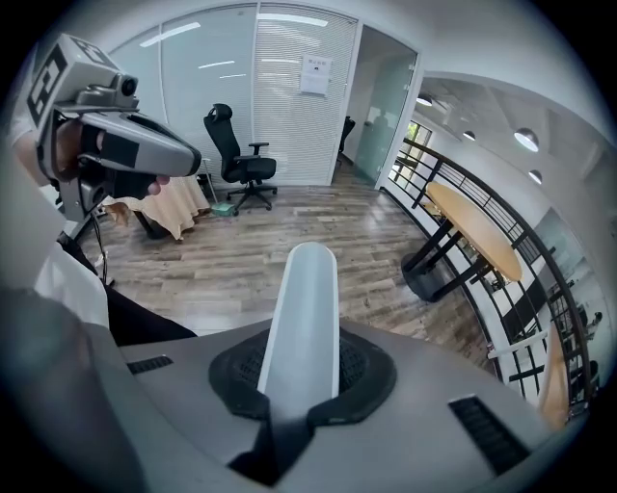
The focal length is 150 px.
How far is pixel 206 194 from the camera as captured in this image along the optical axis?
1704 mm

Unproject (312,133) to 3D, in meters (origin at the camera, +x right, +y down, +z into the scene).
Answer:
(0.071, -1.413, 1.596)

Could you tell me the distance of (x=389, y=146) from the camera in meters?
1.848

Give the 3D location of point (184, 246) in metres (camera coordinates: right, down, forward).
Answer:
(-1.188, 0.020, 1.169)

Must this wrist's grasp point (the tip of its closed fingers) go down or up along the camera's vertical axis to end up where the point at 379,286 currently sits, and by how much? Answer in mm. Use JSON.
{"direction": "down", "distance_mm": 301}

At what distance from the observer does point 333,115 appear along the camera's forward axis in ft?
4.750

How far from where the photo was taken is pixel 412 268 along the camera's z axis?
3.872ft

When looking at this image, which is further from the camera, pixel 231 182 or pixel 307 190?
pixel 307 190

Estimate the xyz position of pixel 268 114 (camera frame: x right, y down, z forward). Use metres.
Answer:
(-0.452, -1.519, 1.336)

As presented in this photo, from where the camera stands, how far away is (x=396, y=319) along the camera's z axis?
935 millimetres

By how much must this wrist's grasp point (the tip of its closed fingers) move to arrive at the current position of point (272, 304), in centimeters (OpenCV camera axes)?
(-23.6, 37.1, 85.0)

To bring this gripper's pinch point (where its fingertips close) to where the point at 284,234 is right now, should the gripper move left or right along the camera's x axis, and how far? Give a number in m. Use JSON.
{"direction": "left", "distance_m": 0.212}

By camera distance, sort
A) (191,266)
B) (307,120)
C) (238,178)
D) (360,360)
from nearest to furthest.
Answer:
1. (360,360)
2. (191,266)
3. (238,178)
4. (307,120)

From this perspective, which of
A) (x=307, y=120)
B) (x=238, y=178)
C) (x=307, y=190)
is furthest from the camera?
(x=307, y=190)

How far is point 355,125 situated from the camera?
101.26 inches

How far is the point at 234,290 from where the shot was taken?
988 millimetres

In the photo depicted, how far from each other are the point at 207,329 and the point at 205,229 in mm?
1003

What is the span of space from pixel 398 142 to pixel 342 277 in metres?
2.216

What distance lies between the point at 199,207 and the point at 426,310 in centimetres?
242.8

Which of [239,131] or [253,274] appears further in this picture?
[239,131]

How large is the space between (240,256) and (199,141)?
1.605 metres

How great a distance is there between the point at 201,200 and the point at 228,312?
1.197 meters

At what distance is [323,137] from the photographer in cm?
164.8

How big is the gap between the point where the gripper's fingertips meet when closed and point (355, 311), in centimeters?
102.7

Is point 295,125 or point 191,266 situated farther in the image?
point 295,125

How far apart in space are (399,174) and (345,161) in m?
1.536

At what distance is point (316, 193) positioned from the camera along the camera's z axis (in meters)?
2.012
